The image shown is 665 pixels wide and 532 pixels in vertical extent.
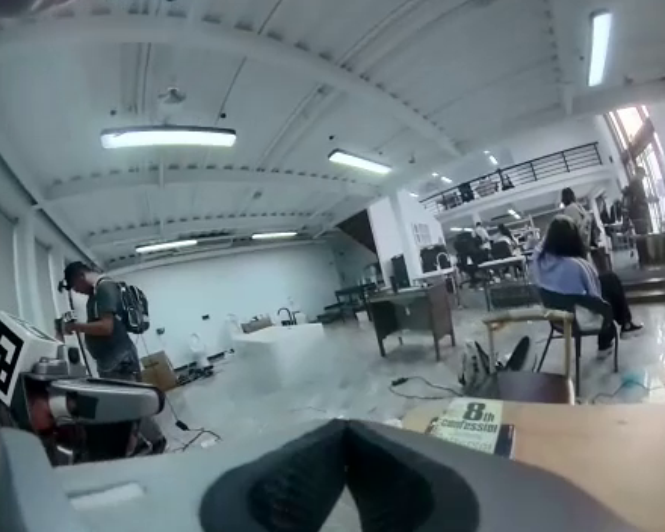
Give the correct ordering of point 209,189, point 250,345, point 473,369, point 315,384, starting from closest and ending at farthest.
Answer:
point 473,369, point 315,384, point 250,345, point 209,189

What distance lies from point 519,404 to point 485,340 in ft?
6.544

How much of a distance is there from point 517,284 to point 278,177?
4170 millimetres

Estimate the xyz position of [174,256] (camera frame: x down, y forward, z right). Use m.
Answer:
(-0.304, 4.362, -3.299)

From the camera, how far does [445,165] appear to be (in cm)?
380.7

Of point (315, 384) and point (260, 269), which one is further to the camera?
point (260, 269)

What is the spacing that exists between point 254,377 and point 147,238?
323.3cm

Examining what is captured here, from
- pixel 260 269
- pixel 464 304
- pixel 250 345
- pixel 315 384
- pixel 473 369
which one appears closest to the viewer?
pixel 473 369

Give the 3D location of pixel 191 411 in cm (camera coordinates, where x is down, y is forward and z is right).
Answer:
(165.4, 214.2, -172.9)

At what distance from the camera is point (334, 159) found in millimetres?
2940

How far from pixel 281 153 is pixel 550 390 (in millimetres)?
3572

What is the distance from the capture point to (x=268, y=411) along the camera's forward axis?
1.841 meters

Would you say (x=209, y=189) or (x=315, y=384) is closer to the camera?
(x=315, y=384)

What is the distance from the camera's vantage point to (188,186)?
3084mm

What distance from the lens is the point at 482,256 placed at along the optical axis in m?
4.191

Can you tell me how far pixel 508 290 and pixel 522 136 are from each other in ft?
8.207

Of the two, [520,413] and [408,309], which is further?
[408,309]

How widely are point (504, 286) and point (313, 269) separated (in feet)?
12.279

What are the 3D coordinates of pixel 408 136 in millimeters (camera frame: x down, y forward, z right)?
(-1985, 3219, 1109)

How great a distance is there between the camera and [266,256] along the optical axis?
4991 mm

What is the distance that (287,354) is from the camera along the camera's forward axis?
239.2 cm

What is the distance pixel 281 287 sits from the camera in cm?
476.1

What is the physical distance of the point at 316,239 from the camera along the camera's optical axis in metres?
5.232
